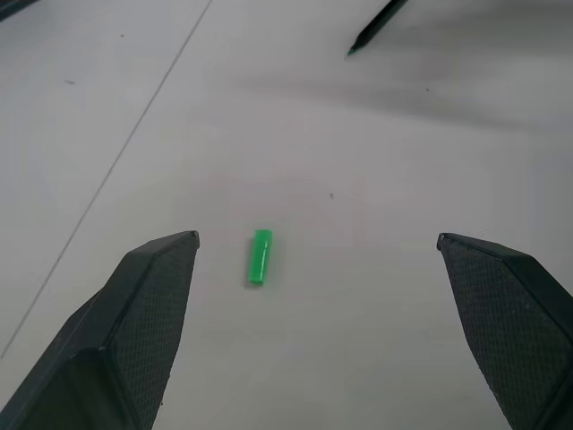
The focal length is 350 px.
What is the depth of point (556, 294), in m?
0.065
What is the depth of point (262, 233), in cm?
21.0
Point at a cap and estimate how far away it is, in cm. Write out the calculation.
Pixel: (259, 257)
Endpoints: (253, 286), (264, 229)
Size in pixels = √((264 - 253)² + (286 - 229)²) = 58 px
Physical size ≈ 3.4 cm
Depth = focal length × physical size / size in pixels = 350 × 3.4 / 58 = 20.5 cm
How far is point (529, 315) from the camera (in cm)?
6.5
